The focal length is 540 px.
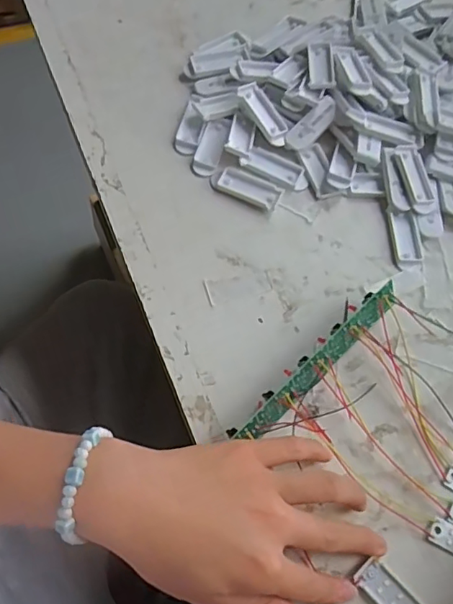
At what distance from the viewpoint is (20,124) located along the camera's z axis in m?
1.72

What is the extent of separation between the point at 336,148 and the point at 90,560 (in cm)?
42.5

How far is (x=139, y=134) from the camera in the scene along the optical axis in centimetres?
46.1

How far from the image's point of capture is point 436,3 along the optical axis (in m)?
0.55

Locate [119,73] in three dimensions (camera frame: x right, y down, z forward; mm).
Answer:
(-96, -202, 489)

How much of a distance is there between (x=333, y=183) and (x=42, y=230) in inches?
63.97

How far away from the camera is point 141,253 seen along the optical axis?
413 millimetres

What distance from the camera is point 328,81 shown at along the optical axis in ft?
1.54

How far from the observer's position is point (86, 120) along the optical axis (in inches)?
18.08

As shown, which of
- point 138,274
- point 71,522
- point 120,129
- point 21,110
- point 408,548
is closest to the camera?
point 71,522

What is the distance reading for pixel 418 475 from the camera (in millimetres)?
362

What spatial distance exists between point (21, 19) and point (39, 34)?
4.252 ft

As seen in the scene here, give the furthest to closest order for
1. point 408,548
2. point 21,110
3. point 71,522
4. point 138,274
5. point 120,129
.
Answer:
point 21,110 > point 120,129 > point 138,274 > point 408,548 > point 71,522

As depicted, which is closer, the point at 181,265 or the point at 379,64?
the point at 181,265

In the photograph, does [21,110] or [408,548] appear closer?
[408,548]

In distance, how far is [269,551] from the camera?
0.27 metres

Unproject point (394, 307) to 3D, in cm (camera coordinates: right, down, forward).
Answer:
(12.2, 0.5, 41.1)

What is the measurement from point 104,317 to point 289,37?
0.34 metres

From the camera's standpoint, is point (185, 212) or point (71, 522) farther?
point (185, 212)

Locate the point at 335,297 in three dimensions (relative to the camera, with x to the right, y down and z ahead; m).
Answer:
(0.081, -0.002, 0.414)

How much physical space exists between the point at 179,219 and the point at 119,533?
24.4 cm

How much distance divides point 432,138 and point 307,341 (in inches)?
8.17

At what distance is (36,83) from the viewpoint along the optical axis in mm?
1639
